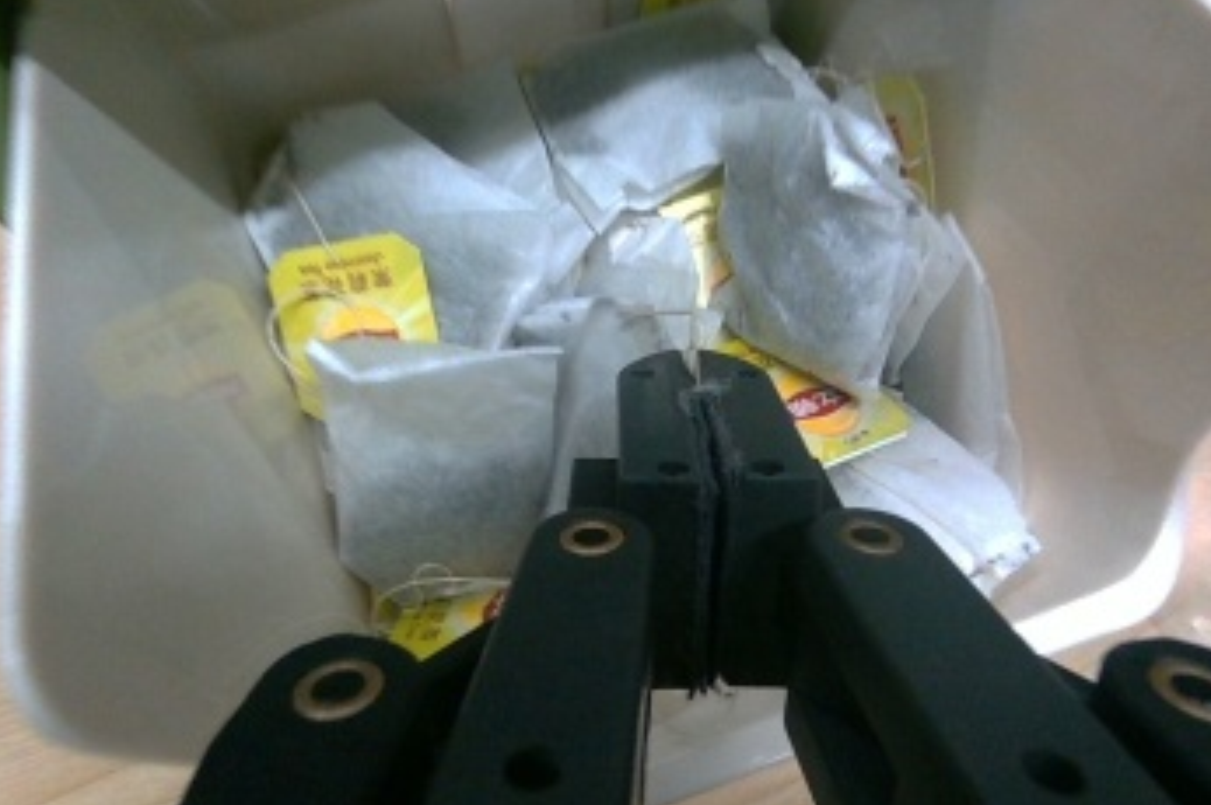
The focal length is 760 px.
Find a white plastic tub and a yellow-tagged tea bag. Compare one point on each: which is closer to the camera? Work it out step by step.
White plastic tub: pixel (1149, 152), depth ≈ 9.8 cm
Yellow-tagged tea bag: pixel (351, 292), depth ≈ 13.8 cm
Compare the depths: 9.8 < 13.8
Closer to the camera: white plastic tub
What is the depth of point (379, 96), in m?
0.157
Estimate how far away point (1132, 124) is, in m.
0.099
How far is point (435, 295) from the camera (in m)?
0.141
